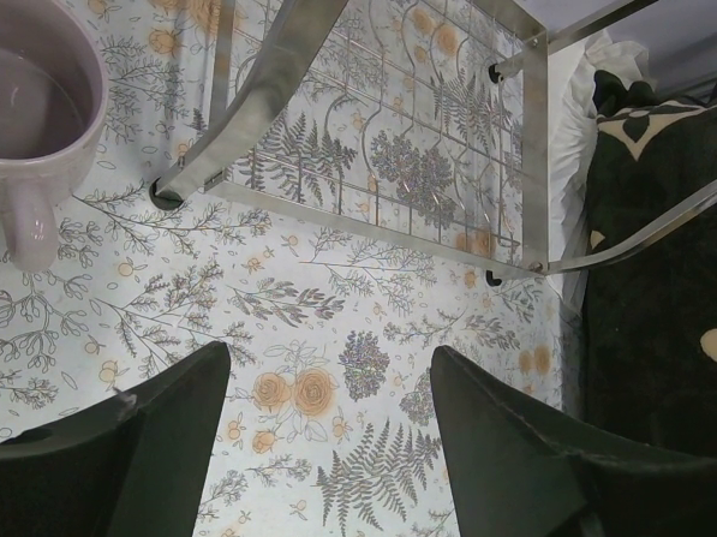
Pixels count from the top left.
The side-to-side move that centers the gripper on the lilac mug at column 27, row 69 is 178 mm left.
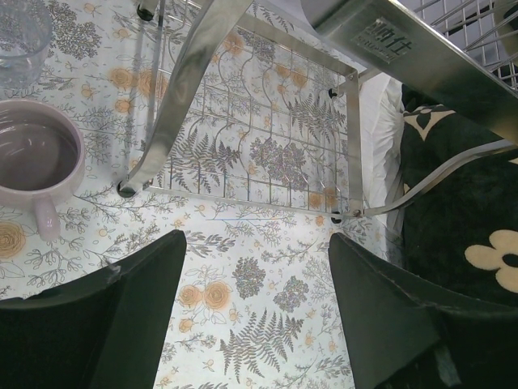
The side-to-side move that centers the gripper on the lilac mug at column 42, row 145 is 245 mm left.
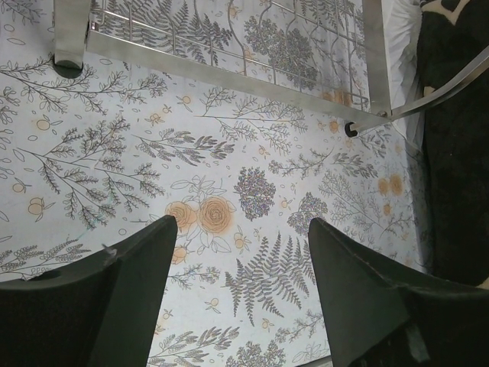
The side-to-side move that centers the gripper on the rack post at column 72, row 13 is 111 mm left.
